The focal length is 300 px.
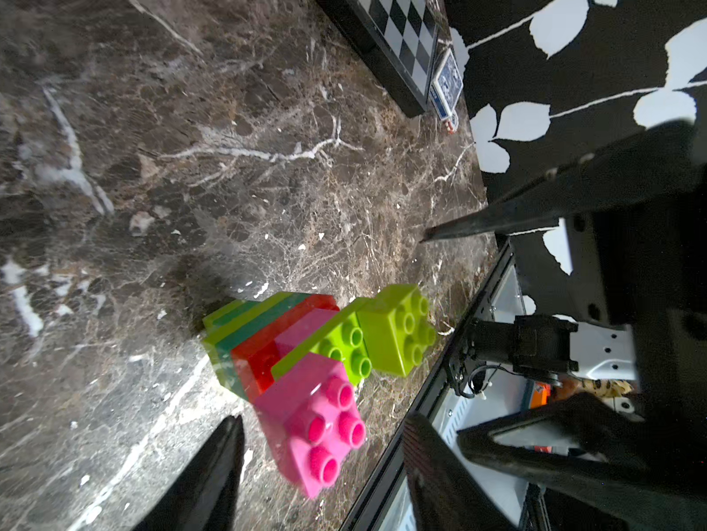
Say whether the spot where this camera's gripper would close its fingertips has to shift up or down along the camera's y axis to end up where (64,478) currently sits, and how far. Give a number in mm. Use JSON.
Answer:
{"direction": "down", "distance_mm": 64}

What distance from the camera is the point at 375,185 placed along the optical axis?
377mm

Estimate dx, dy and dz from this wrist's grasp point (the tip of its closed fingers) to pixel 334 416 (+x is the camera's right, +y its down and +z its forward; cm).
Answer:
(0.4, 0.2, 1.2)

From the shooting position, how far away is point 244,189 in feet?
0.787

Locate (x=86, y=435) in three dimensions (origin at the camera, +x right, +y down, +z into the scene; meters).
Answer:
(-0.157, 0.093, 0.159)

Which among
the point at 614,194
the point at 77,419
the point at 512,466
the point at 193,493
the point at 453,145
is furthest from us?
the point at 453,145

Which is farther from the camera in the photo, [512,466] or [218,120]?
[218,120]

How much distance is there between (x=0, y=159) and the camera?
13.3 centimetres

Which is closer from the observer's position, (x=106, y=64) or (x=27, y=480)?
(x=27, y=480)

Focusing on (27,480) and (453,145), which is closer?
(27,480)

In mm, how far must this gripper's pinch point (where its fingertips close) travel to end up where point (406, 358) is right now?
61

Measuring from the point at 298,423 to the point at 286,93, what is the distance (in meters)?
0.276

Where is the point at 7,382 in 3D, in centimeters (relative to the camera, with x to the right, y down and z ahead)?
(-17.9, 5.7, 13.5)

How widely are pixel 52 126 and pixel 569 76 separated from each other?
2.474ft

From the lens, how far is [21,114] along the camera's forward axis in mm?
139

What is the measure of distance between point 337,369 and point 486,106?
726mm

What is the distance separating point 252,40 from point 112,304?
0.760ft

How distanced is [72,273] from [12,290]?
1.03 inches

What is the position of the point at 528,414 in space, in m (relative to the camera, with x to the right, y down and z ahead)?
(0.081, 0.066, 0.153)

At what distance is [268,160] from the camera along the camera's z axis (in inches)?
10.18

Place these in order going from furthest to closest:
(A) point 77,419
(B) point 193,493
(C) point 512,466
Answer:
(A) point 77,419 → (C) point 512,466 → (B) point 193,493

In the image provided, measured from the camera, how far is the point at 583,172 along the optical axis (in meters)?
0.106

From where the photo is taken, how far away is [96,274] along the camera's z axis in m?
0.163

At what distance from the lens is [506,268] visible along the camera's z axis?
0.734 metres

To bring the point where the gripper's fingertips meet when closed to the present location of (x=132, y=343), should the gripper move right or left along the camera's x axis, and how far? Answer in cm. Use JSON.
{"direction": "left", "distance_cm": 13.1}

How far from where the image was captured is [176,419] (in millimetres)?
196

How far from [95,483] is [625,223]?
0.986 ft
